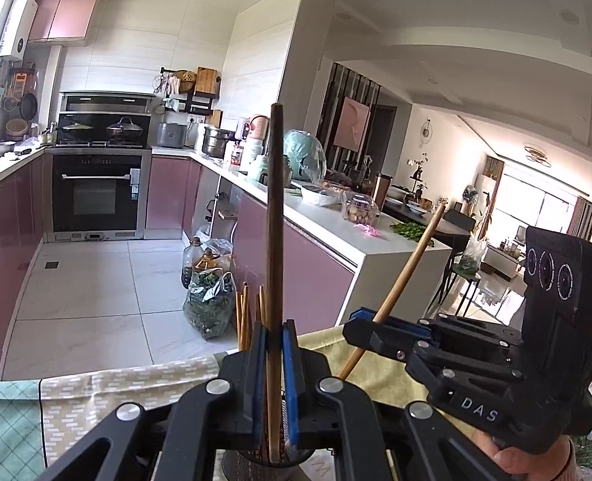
**Question:** Kindly provide the distance between the point at (x=136, y=257) and the patterned tablecloth near (x=81, y=403).
**Answer:** About 1.98 m.

**Question:** The point at (x=319, y=274) — depth?
**Answer:** About 0.97 m.

**Question:** Compute the depth of the patterned tablecloth near (x=81, y=403) in camera coordinates.
**Answer:** About 0.25 m.

**Question:** Which of the point at (x=136, y=257) and the point at (x=426, y=292) is at the greater distance from the camera?
**Answer:** The point at (x=136, y=257).

**Question:** Report the depth value at the point at (x=145, y=143).
**Answer:** About 2.22 m.

**Question:** Estimate how far the point at (x=145, y=143) lies from the point at (x=426, y=292) in the physical scene.
**Answer:** About 2.41 m.

**Question:** does the point at (x=506, y=179) exceed 3 m in distance from the camera
(Y/N)
**Answer:** Y.

